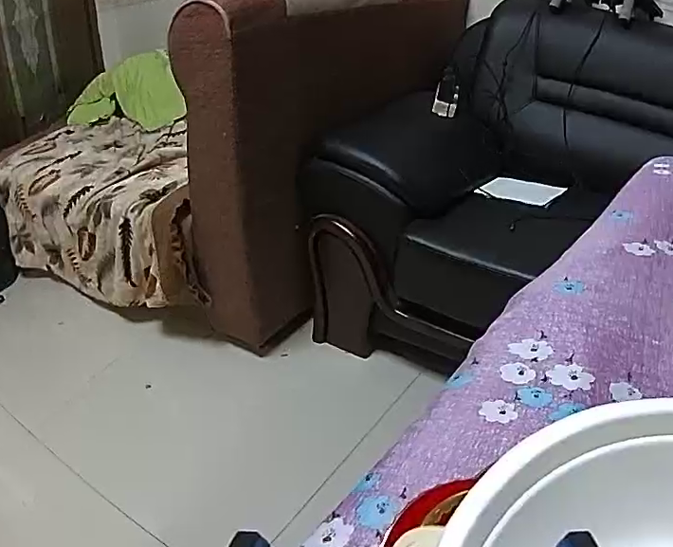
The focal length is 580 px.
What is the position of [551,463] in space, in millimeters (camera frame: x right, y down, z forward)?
(60, 52, 150)

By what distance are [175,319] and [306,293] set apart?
0.451m

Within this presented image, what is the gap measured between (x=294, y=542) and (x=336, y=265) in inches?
26.50

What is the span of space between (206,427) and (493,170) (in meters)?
0.979

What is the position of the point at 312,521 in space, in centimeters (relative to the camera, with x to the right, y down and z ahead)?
(-5.7, 49.7, 110.2)

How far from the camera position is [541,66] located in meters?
1.453

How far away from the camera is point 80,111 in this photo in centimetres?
242.4

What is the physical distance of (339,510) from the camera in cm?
26.4

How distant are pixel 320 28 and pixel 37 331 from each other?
131.7 cm

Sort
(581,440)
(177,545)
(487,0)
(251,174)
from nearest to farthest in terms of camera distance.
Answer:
1. (581,440)
2. (177,545)
3. (251,174)
4. (487,0)

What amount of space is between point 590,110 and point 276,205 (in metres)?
0.838

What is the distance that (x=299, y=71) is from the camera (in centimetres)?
126.6

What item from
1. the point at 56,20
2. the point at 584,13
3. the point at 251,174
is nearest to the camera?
the point at 251,174

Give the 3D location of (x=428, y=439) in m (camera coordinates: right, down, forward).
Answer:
(0.048, 0.087, 0.293)

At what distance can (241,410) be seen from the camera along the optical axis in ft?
4.573

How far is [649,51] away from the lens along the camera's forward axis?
4.208 feet

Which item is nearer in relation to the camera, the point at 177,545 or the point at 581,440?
the point at 581,440

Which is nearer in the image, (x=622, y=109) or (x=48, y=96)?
(x=622, y=109)

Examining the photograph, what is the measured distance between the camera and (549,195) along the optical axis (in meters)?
1.380

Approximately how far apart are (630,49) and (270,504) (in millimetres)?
1417

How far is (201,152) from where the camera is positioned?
1279 mm

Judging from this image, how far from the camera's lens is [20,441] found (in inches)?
53.95

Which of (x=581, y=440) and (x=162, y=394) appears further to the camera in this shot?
(x=162, y=394)
